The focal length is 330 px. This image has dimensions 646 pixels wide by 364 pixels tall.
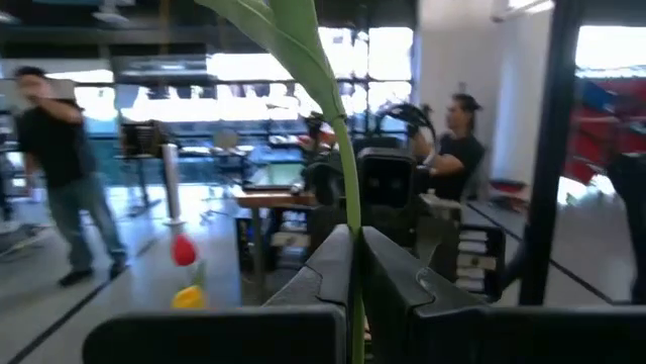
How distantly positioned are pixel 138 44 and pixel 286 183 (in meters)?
3.358

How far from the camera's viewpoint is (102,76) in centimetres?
393.0

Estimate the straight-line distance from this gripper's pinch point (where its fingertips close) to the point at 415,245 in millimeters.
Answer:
156

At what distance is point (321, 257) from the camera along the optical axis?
81mm

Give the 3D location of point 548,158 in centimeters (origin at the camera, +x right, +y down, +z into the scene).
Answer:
(36.8, -4.5, 53.7)

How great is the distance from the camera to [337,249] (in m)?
0.086

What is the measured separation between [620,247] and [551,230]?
11.504 ft

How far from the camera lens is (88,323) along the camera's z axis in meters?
2.137

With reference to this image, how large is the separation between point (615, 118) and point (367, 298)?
478.9cm

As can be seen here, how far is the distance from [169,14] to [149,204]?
7.953 ft

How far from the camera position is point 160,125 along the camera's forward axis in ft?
13.051

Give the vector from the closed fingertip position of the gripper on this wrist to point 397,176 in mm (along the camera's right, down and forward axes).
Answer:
(50, -26, 167)

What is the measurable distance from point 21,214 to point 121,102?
65.80 inches

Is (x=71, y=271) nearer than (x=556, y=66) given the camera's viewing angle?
No

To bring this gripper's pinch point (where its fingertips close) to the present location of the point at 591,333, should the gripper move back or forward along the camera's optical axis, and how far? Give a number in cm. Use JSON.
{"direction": "back", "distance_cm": 7.4}

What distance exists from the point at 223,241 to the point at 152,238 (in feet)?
2.527

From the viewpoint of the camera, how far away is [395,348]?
67mm

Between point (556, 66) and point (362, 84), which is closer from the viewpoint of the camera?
point (556, 66)

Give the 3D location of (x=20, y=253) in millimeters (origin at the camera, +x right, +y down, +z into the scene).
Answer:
(-2915, 648, 3086)

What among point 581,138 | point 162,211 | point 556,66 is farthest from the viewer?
point 162,211

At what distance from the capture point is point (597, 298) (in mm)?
2324

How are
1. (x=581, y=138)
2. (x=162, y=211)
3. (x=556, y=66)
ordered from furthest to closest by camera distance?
(x=162, y=211) > (x=581, y=138) > (x=556, y=66)

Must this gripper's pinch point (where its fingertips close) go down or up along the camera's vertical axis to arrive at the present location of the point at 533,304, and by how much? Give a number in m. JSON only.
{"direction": "down", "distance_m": 0.204}

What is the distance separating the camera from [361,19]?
145.27 inches

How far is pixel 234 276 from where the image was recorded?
268.7cm

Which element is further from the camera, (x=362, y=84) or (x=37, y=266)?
(x=362, y=84)

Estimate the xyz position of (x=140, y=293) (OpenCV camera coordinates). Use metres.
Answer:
(-1.404, 0.820, 2.455)
